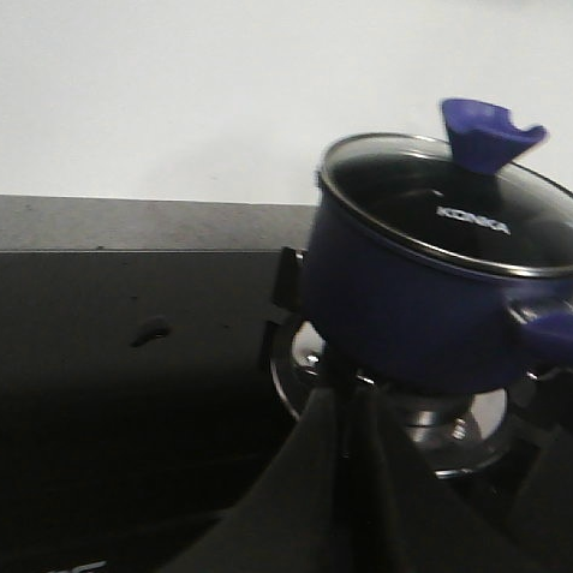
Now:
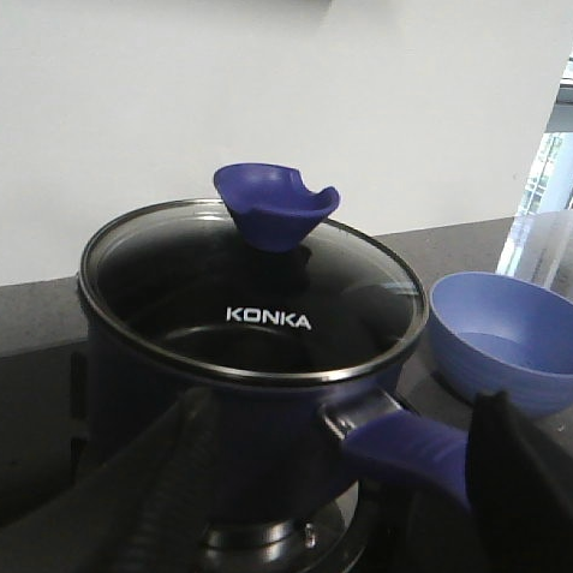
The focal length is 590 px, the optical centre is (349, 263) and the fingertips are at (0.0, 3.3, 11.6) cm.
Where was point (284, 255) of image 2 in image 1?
[488, 178]
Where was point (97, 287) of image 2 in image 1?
[336, 179]
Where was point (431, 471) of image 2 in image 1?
out of view
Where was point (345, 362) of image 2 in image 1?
[534, 264]
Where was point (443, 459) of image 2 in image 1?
out of view
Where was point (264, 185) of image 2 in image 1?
[479, 118]
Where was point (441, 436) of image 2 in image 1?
out of view
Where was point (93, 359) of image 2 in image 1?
[318, 238]
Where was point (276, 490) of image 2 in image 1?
[452, 364]
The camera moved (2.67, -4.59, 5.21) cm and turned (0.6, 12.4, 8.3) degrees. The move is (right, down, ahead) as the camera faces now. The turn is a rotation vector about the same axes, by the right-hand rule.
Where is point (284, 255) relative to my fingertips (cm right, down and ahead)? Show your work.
Match in image 1: (488, 178)
Lens distortion: small
With the camera's turn undone = (488, 178) rotated by (-0.6, -12.4, -8.3) degrees = (345, 177)
Disparity in y = 177 - 255 = -78 px
Pixels from centre = 177 - 263 = -86 px
Depth = (focal length · move down - pixels from centre · move ahead) / disparity = (590 · (-4.59) - (-86) · 5.21) / (-78) = (-2708.1 - (-448.06)) / (-78) = -2260.04 / (-78) = 29.0 cm
Right of the camera = (x - centre x) · depth / focal length = (284 - 349) · 29.0 / 590 = -3.2 cm
Down from the camera = (y - centre y) · depth / focal length = (255 - 263) · 29.0 / 590 = -0.4 cm
From the fingertips = (right, down, depth) - fingertips = (-3.2, -0.4, 29.0) - (0.0, 3.3, 11.6) = (-3.2, -3.7, 17.4) cm
If I closed now, would that point be between the fingertips? no
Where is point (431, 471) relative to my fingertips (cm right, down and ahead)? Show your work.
Match in image 1: out of view, so can't triangulate
Depth ≈ 20.2 cm
Right of the camera = (x - centre x) · depth / focal length = (431 - 349) · 20.2 / 590 = 2.8 cm
Down from the camera = (y - centre y) · depth / focal length = (471 - 263) · 20.2 / 590 = 7.1 cm
From the fingertips = (right, down, depth) - fingertips = (2.8, 7.1, 20.2) - (0.0, 3.3, 11.6) = (2.8, 3.8, 8.6) cm
If I closed now, would that point be between the fingertips? no
